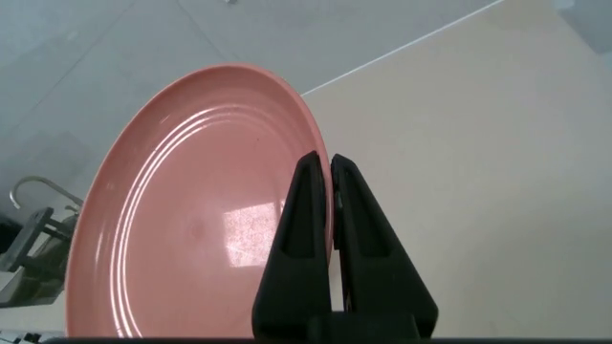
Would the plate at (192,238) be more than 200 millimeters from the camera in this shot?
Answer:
no
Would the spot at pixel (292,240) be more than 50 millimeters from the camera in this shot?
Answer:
yes
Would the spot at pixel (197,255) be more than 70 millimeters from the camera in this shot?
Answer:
yes
